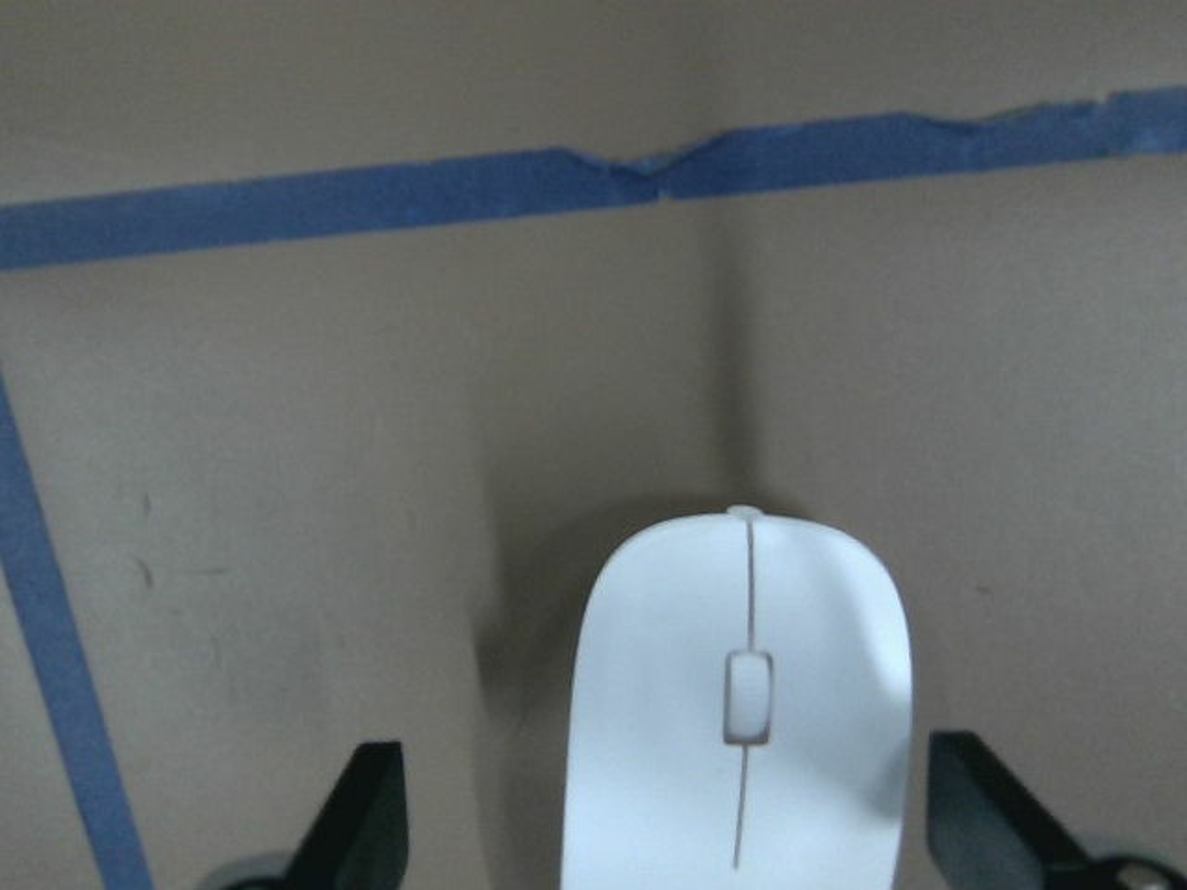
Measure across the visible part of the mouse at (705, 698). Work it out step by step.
Physical size ≈ 6.1 cm
Edges: (572, 698), (909, 698)
Apparent size = 909 - 572 = 337 px
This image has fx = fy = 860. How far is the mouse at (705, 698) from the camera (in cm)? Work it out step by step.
Distance = focal length × physical size / apparent size = 860 × 6.1 / 337 = 15.6 cm
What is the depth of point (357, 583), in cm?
15.7
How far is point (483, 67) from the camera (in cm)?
13.3
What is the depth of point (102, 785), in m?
0.168
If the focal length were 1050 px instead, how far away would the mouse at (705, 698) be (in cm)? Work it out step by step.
Distance = focal length × physical size / apparent size = 1050 × 6.1 / 337 = 19.0 cm
